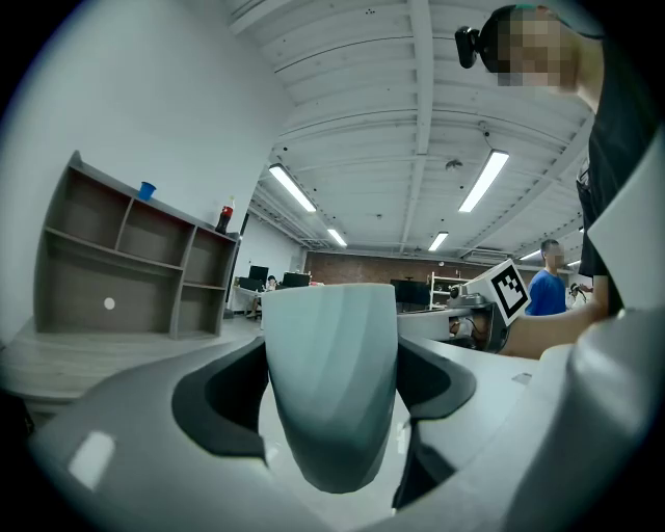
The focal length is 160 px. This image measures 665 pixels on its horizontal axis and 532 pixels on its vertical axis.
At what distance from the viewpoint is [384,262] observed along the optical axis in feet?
16.20

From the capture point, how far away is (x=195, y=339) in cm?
59.8

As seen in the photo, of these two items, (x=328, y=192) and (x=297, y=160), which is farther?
(x=328, y=192)

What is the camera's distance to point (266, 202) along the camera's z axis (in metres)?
3.25

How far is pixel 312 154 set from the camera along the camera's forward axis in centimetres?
201.0

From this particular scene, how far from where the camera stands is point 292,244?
516.1cm

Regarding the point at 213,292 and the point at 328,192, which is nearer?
the point at 213,292

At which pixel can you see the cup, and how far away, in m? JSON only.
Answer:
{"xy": [330, 386], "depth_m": 0.056}

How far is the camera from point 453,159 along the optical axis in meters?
1.32

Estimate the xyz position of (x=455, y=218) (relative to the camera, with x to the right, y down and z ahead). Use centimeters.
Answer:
(258.8, -92.0, 272.3)

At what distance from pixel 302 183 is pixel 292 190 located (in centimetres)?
62.4

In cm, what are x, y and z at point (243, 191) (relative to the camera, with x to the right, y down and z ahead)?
(-61.1, -49.2, 94.8)

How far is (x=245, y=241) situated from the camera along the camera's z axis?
376.2 centimetres

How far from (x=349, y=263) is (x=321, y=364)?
519.6 cm

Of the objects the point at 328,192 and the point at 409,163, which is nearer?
the point at 409,163

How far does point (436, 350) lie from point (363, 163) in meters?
2.47

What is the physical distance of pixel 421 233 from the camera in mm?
3726

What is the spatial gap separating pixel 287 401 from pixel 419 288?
5010 millimetres
